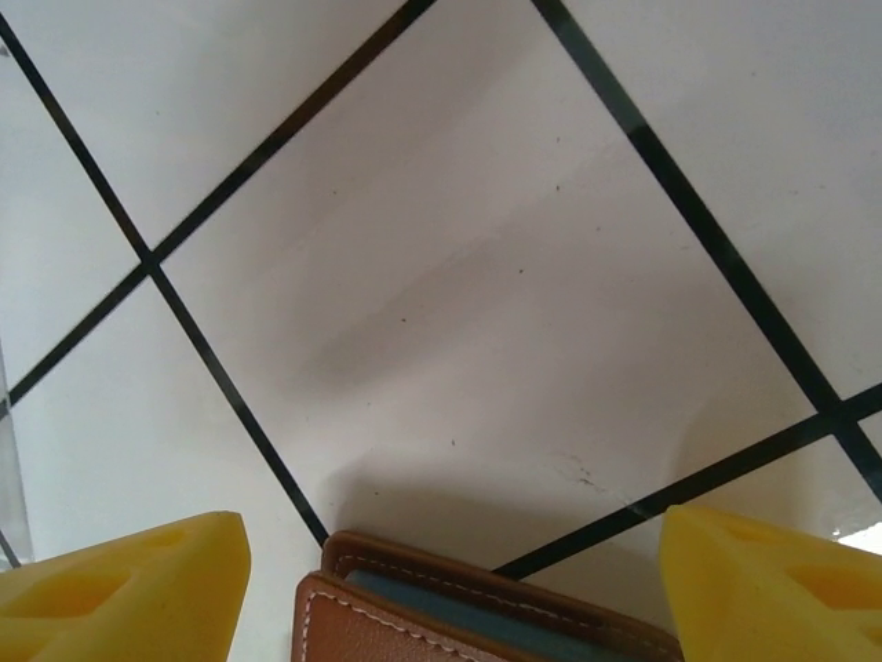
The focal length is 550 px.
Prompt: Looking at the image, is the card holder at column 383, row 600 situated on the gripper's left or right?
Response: left

